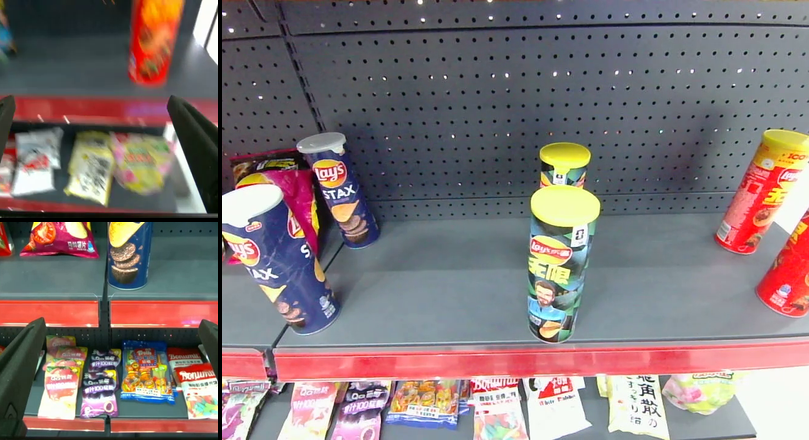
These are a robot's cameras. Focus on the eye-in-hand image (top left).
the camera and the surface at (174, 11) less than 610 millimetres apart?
Yep.
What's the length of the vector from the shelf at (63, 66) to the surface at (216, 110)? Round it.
approx 28 centimetres
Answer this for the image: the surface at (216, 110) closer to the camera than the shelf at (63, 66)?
Yep.
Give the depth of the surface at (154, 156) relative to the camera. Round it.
58 centimetres.
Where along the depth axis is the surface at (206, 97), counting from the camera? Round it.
It's roughly 33 centimetres from the lens.
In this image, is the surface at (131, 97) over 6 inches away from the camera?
Yep.
